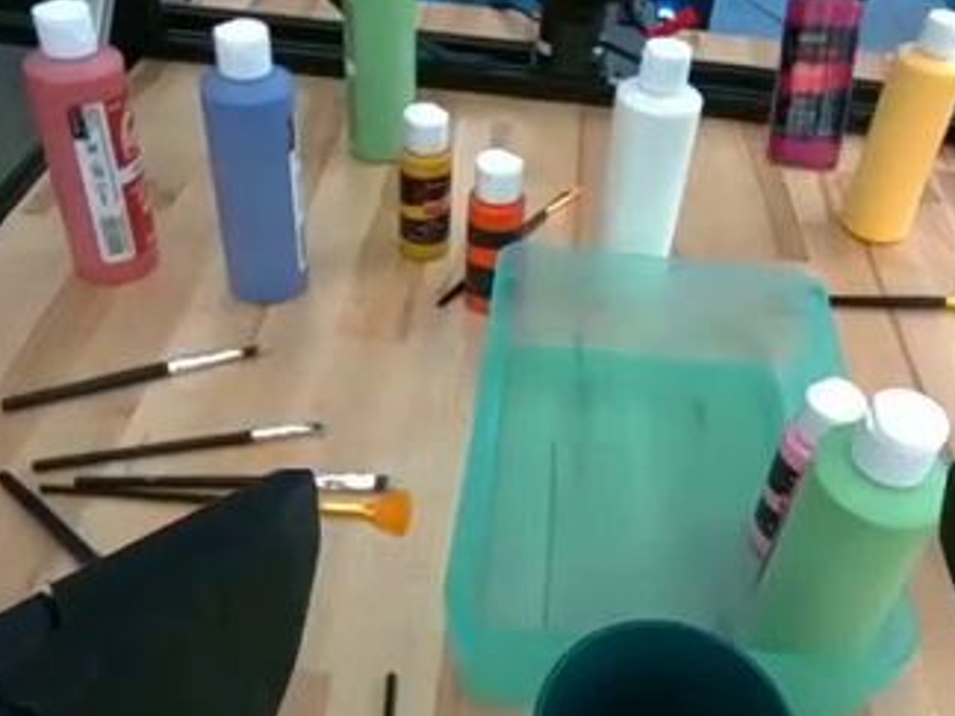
When the small paint bottle at [493, 231] is pulled away from the pink bottle at [75, 69], which side of the small paint bottle at [493, 231] goes last, left or right?
A. right B. left
B
In top-left-origin pixel coordinates, is the y of the small paint bottle at [493, 231] minus the y of the purple bottle at [246, 83] positive or negative?
A. positive B. negative
A
Which side of the purple bottle at [246, 83], left or right as the camera sees it, would you poke so that it slides farther from the pink bottle at [75, 69]?
A. left B. right
A
Treating the image as a 2D array with row 0 at the bottom, is the purple bottle at [246, 83] in a lower-numbered row than the small paint bottle at [493, 231]?
A. yes B. no
B
